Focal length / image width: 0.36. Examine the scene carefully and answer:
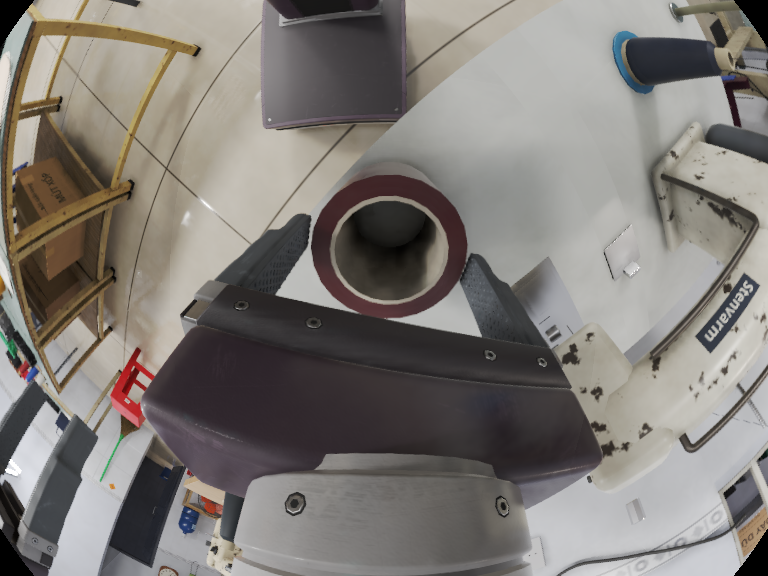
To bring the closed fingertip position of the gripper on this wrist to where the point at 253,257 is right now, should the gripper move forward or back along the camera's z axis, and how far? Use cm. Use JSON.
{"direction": "back", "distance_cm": 7.5}

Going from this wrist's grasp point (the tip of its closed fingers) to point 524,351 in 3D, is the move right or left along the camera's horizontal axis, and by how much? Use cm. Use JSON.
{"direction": "right", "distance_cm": 4.2}

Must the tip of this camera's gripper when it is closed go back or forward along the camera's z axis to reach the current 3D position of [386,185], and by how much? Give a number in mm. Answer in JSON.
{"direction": "back", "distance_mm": 31}

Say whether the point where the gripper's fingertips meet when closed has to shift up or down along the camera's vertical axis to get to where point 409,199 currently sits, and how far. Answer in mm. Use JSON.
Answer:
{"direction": "up", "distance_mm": 26}

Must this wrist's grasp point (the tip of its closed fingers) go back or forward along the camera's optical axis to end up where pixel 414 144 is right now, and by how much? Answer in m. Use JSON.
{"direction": "forward", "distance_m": 0.043}

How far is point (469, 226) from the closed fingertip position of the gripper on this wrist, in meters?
0.12

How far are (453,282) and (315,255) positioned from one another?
96 millimetres

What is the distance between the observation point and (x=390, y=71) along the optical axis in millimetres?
536

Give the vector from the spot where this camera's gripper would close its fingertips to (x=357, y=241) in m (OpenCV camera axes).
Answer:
(-0.028, -0.017, 0.068)

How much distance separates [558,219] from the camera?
0.839 ft

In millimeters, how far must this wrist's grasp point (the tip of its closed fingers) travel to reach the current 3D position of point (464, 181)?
121

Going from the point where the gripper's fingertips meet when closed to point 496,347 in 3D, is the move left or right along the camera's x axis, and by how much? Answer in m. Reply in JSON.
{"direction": "right", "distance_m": 0.031}

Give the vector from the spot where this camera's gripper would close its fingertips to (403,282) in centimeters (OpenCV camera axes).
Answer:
(1.2, 2.2, 3.0)

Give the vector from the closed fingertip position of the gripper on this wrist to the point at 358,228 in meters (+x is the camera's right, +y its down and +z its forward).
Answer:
(-0.029, -0.033, 0.087)

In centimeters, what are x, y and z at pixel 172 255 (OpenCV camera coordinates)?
(-105.6, -16.2, 107.2)

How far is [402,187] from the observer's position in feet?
0.50

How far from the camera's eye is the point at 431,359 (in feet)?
0.22

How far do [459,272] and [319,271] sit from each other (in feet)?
0.32

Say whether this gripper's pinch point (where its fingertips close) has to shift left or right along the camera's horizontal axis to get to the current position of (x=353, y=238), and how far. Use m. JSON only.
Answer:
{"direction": "left", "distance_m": 0.031}

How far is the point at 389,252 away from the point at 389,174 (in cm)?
12.1
